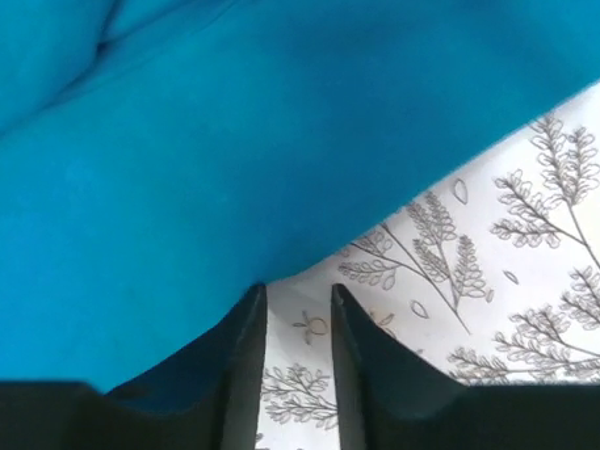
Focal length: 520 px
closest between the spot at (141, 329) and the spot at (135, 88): spot at (135, 88)
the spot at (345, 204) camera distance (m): 0.142
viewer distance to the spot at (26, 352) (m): 0.169
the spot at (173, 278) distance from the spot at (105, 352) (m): 0.036
